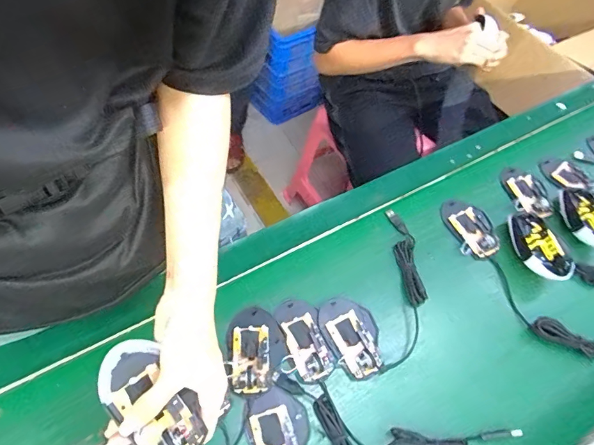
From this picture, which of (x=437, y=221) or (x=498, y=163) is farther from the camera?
(x=498, y=163)

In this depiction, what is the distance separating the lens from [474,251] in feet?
2.039

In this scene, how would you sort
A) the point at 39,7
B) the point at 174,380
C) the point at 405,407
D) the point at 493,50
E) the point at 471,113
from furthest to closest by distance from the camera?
the point at 471,113
the point at 493,50
the point at 405,407
the point at 174,380
the point at 39,7

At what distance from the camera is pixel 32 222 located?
0.320m

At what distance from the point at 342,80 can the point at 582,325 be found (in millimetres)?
722

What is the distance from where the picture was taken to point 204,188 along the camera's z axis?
0.370 meters

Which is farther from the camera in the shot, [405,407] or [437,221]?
[437,221]

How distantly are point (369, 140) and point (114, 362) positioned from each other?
2.732 feet

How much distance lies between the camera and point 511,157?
74.1cm

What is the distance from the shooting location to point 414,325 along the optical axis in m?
0.555

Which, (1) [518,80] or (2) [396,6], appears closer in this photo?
(2) [396,6]

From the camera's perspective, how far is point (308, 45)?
143.0cm

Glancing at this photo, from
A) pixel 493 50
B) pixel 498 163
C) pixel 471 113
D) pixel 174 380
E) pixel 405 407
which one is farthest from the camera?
pixel 471 113

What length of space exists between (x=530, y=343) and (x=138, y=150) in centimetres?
55.6

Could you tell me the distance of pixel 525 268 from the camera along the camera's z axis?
0.611m

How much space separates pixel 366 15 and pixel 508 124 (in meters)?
0.358

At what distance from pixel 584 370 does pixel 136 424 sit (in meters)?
0.553

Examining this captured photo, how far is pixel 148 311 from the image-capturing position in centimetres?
52.8

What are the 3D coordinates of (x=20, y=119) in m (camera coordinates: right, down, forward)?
(-0.171, -0.064, 0.253)

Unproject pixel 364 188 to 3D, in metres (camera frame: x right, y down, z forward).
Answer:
(0.110, -0.056, 0.670)

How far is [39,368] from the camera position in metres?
0.471

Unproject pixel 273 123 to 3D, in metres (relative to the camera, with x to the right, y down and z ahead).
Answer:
(-0.090, -0.387, 1.604)

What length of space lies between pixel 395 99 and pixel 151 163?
0.792m
